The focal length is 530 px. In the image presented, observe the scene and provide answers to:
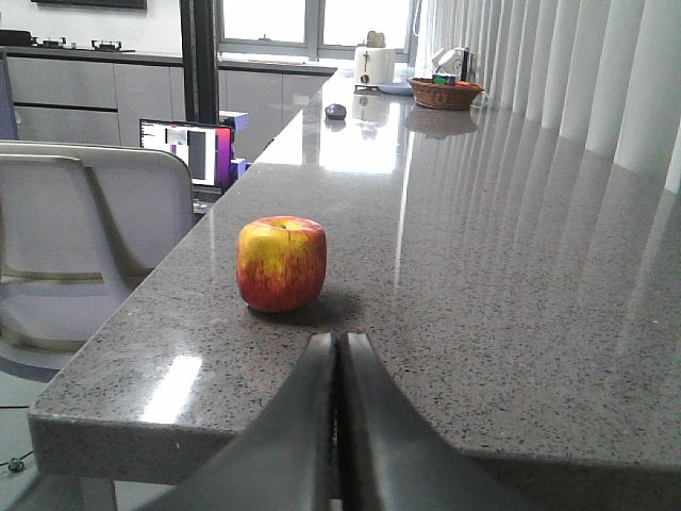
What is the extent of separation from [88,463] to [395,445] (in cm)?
27.7

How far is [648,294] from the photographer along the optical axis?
465 millimetres

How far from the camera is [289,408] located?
0.085 m

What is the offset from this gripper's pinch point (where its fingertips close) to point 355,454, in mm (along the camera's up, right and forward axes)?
(-3, 3, -38)

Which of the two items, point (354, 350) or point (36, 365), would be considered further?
point (36, 365)

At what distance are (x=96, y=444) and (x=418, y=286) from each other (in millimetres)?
270

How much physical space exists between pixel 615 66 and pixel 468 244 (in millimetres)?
748

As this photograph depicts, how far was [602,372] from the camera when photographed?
1.144ft

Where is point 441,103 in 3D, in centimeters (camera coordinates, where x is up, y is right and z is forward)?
(41.1, 31.7, 161.8)

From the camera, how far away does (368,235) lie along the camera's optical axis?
56.8cm

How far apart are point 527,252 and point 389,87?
1596mm

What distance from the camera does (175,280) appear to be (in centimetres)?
44.6

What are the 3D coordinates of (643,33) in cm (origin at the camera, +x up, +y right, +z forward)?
(36.7, 54.9, 95.3)

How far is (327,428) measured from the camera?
84mm

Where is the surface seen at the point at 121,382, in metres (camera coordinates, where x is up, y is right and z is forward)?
(-0.085, -0.127, 0.314)

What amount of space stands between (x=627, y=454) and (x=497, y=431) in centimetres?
6.7

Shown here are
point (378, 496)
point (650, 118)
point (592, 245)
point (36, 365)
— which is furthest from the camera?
point (36, 365)

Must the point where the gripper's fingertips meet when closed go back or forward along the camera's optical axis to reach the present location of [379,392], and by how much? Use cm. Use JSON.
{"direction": "back", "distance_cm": 3.0}

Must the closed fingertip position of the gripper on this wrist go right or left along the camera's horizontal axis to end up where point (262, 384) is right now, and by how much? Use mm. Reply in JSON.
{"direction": "left", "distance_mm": 45}

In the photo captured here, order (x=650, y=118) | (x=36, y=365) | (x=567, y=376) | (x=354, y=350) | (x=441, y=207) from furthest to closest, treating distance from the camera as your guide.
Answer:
(x=36, y=365) > (x=650, y=118) > (x=441, y=207) > (x=567, y=376) > (x=354, y=350)

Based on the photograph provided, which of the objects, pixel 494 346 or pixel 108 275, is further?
pixel 108 275

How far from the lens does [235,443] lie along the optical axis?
2.87 inches

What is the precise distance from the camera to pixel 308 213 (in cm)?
63.3

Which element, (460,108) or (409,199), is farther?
(460,108)

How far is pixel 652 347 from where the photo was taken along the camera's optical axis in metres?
0.381

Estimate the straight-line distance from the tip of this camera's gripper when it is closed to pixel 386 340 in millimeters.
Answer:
254

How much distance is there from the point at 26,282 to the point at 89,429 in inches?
30.20
